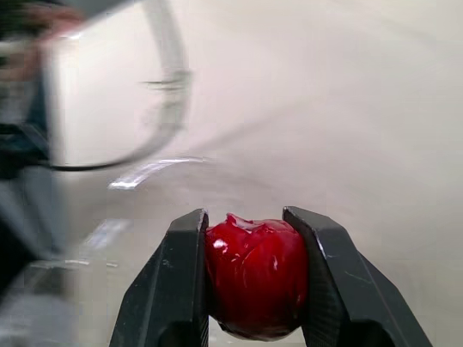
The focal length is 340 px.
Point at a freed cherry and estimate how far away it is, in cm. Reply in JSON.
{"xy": [252, 276], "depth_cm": 7.0}
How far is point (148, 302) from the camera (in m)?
0.061
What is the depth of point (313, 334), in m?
0.071
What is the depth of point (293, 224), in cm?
8.6
